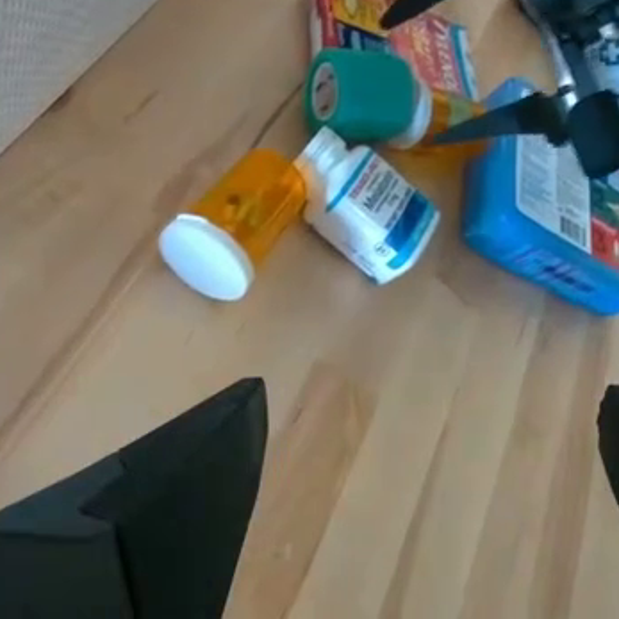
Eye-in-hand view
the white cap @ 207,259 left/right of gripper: Left
